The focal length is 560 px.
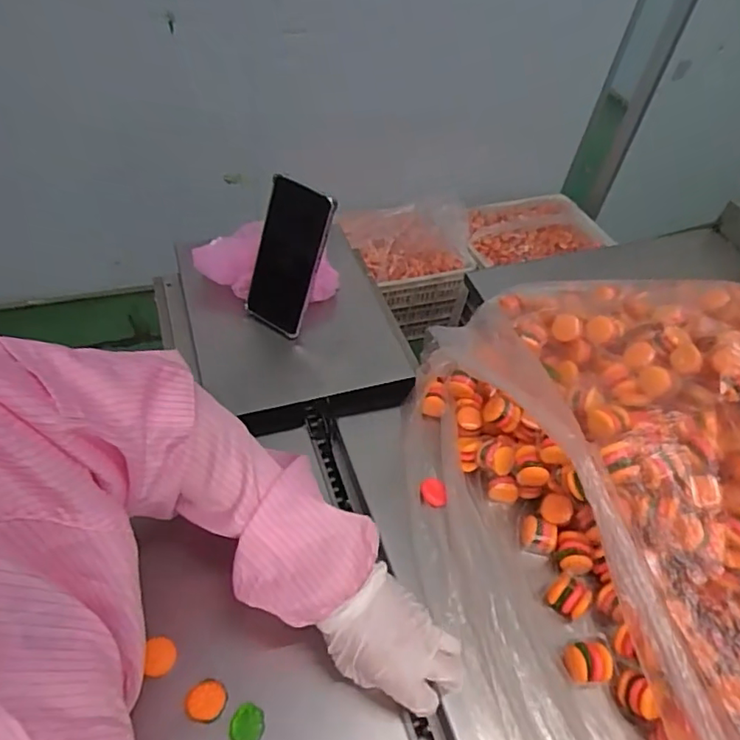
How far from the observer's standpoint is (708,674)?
40.3 centimetres

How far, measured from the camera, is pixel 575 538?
524 millimetres

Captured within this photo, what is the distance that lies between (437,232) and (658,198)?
91.3 cm

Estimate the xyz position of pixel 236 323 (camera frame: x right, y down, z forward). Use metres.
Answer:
(-0.168, -0.058, 0.713)

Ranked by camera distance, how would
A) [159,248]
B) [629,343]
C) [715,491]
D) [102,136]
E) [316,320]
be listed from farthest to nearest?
1. [159,248]
2. [102,136]
3. [316,320]
4. [629,343]
5. [715,491]

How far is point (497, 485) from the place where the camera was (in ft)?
1.85

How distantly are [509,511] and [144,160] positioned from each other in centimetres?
164.0

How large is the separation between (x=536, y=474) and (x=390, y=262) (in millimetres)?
1182

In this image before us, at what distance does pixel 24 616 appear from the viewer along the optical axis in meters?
0.27

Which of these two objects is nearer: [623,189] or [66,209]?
[66,209]

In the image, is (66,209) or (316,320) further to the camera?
(66,209)

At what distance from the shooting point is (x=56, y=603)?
28.2 cm

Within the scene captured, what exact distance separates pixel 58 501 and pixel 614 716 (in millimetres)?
443

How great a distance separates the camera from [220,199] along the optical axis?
1.80 metres

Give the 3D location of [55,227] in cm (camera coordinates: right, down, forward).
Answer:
(-95.9, -43.5, 172.1)

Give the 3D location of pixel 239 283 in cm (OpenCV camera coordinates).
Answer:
(-15.8, -10.4, 68.0)

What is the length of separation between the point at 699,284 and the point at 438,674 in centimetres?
48.5

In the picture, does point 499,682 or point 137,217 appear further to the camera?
point 137,217

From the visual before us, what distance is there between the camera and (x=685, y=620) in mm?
422

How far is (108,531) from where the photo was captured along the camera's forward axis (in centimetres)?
33.8

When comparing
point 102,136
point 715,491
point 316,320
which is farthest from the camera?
point 102,136

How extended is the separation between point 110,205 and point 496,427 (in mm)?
1626

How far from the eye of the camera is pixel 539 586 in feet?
1.72
